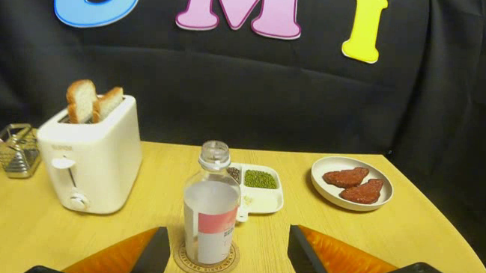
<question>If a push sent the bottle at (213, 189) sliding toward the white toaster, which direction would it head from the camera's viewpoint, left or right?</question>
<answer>left</answer>
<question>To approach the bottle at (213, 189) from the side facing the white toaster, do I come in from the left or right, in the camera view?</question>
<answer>left</answer>
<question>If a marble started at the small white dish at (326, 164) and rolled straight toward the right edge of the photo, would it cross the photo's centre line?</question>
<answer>no</answer>
